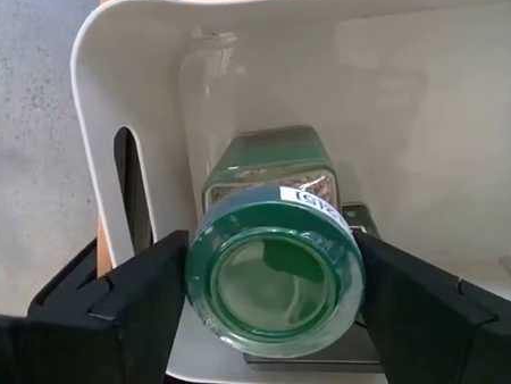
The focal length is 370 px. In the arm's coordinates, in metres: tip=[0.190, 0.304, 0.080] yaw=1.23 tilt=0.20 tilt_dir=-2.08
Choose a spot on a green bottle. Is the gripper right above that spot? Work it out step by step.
Green bottle: pixel (276, 272)
Going straight down, the gripper lands at: (267, 247)
Gap right in the image ≈ 0.004 m
Gap up in the image ≈ 0.004 m
Image right, in the arm's axes = (cos(yaw), sin(yaw)) = (cos(1.23), sin(1.23)) = (0.334, 0.942)
Image up, in the arm's axes = (-sin(yaw), cos(yaw)) = (-0.942, 0.334)
Move = gap right * image right + gap up * image up = 0.004 * (0.334, 0.942) + 0.004 * (-0.942, 0.334) = (-0.002, 0.005) m
Target = tip + move = (0.190, 0.304) + (-0.002, 0.005) = (0.188, 0.309) m
Distance to move = sqrt((-0.002)^2 + 0.005^2) = 0.005 m
Lined up (within 0.02 m)? 0.005 < 0.02, so yes
